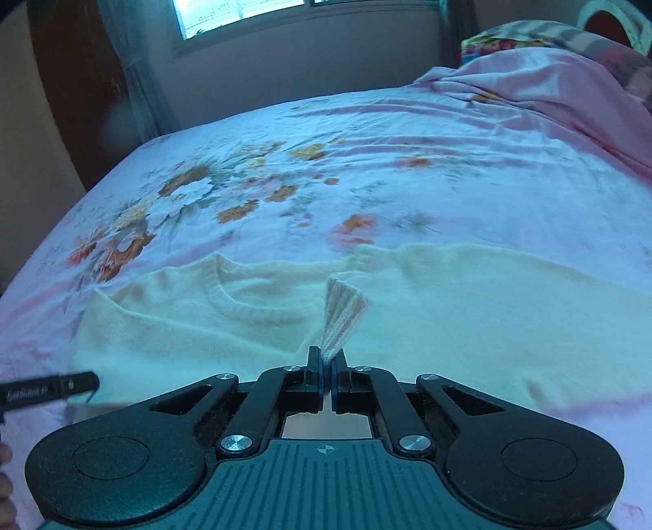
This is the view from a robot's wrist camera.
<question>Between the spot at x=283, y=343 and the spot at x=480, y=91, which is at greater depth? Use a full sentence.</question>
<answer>Of the spot at x=283, y=343 and the spot at x=480, y=91, the one sitting further away is the spot at x=480, y=91.</answer>
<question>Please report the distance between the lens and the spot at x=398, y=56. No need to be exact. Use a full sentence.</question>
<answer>The camera is separated from the spot at x=398, y=56 by 133 centimetres.</answer>
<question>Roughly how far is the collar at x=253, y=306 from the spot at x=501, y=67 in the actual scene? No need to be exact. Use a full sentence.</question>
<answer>The spot at x=501, y=67 lies at a distance from the collar at x=253, y=306 of about 82 centimetres.</answer>
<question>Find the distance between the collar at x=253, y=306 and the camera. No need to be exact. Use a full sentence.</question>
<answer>The collar at x=253, y=306 has a depth from the camera of 26 centimetres.</answer>
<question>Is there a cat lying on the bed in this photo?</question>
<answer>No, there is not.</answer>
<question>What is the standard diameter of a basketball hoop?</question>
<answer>A standard basketball hoop has an inner diameter of 18 inches, or about 46 centimetres.</answer>
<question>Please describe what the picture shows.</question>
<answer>A black gripper is holding a piece of pale fabric above a bed with a floral cover, on which a cream garment is laid out, with a window in the background.</answer>
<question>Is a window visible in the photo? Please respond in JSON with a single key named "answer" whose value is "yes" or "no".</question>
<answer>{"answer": "yes"}</answer>
